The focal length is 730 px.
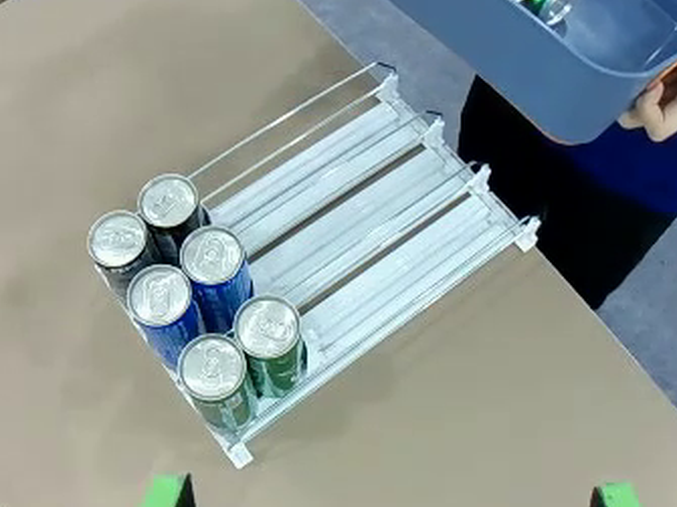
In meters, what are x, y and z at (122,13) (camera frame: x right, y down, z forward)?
(-0.276, -0.307, 0.865)

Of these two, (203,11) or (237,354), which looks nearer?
(237,354)

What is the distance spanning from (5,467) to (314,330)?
0.333m

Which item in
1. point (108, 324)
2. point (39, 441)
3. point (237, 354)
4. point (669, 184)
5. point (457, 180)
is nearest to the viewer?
point (237, 354)

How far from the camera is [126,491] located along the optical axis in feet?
2.053

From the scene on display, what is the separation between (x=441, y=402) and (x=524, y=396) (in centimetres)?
8.2

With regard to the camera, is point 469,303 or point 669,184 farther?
point 669,184

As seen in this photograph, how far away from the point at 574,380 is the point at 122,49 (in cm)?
64.1

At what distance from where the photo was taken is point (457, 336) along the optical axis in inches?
27.41

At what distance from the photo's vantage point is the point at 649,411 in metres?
0.666

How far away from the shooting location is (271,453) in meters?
0.645

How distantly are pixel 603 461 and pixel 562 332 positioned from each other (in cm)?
13.6

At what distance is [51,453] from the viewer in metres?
0.638

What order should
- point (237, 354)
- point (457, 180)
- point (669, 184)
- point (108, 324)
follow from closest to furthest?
point (237, 354)
point (108, 324)
point (457, 180)
point (669, 184)

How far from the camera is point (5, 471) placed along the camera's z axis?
0.629m

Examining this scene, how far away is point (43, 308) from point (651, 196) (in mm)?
718

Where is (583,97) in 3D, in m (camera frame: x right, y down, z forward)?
(0.166, -0.108, 0.470)

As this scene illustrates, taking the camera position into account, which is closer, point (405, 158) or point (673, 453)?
point (673, 453)

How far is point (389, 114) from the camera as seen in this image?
798mm

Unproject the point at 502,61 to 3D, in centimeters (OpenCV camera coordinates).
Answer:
(11.7, -14.0, 50.4)

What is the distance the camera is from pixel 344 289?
708 mm

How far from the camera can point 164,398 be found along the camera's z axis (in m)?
0.664

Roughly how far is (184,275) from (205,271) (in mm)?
16
